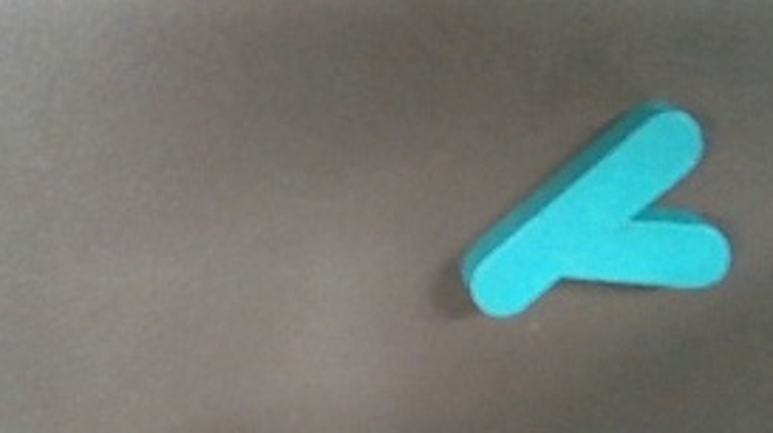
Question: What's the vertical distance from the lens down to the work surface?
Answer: Roughly 5.5 inches

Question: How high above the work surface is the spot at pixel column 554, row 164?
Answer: Roughly 0.0 inches

